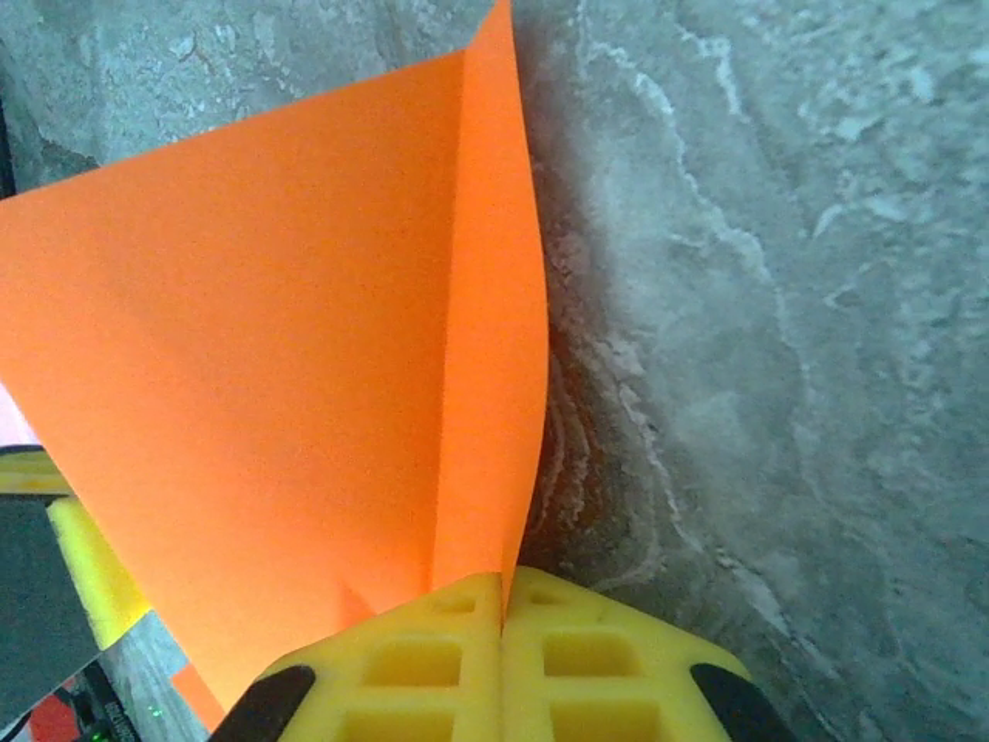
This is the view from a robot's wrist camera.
The gap from the gripper tips to the paper plane near [263, 340] is around 6 cm.
